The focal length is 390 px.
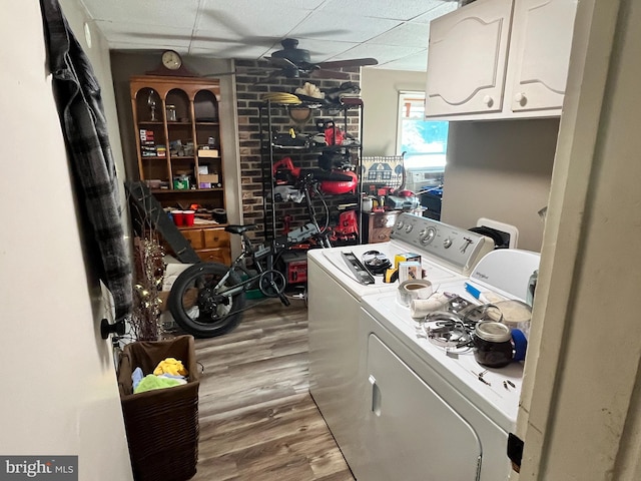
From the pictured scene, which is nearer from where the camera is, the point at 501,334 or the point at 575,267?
the point at 575,267

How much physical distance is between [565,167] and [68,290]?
3.13 feet

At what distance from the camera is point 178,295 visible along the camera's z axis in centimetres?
290

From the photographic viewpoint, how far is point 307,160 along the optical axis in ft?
13.7

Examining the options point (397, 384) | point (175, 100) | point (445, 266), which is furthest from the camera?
point (175, 100)

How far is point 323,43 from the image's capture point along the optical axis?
3.23 m

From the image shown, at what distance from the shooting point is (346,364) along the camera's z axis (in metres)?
1.73

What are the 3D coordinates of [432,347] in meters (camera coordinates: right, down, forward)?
(0.33, 0.31, 1.13)

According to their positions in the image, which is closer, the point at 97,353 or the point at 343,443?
the point at 97,353

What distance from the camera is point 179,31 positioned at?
287cm

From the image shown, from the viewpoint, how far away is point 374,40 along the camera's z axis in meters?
3.19

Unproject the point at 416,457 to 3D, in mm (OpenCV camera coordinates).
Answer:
(300, 679, 1214)

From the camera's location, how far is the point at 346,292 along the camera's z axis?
164 centimetres

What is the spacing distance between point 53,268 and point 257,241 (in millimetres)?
3405

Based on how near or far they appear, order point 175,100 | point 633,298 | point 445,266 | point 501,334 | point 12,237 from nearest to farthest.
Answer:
point 633,298 → point 12,237 → point 501,334 → point 445,266 → point 175,100

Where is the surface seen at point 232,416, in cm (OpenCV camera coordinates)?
(-50, 100, 220)

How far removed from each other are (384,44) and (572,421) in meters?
3.43

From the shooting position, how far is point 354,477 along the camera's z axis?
181cm

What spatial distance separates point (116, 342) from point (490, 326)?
62.8 inches

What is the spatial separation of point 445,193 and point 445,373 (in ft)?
5.04

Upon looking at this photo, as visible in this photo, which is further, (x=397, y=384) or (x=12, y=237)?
(x=397, y=384)

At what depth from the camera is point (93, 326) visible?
1.06m

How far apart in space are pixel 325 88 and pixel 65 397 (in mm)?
3925
